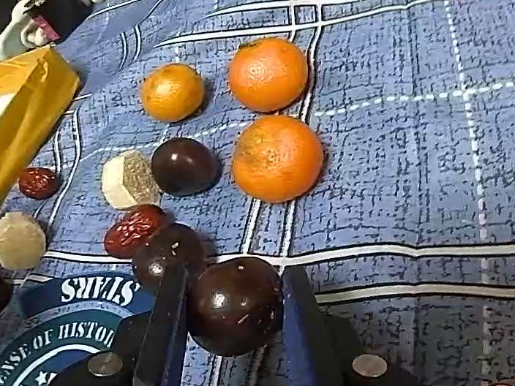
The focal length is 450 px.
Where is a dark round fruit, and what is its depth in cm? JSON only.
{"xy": [235, 305], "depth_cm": 10.9}
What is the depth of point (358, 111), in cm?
18.2
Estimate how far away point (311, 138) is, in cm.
16.0
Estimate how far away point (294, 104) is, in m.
0.21
